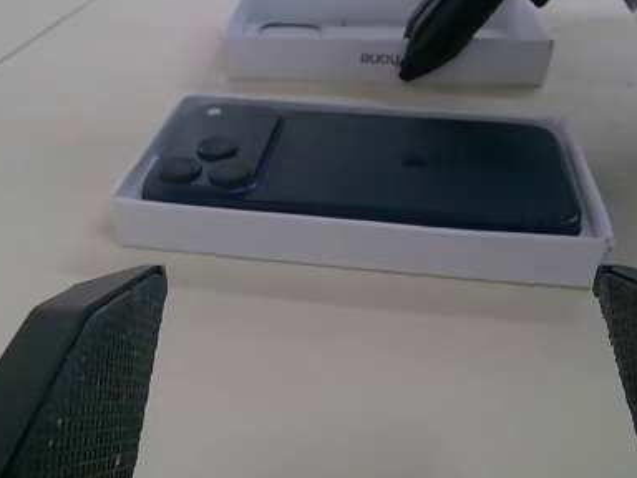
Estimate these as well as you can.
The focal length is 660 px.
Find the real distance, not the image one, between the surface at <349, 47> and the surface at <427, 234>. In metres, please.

0.175 metres

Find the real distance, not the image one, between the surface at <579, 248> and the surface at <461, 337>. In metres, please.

0.052 metres

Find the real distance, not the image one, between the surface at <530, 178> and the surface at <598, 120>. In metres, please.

0.121 metres

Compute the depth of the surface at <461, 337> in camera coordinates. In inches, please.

8.4 inches

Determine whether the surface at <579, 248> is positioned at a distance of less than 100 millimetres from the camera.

no

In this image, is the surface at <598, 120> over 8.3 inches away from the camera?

yes

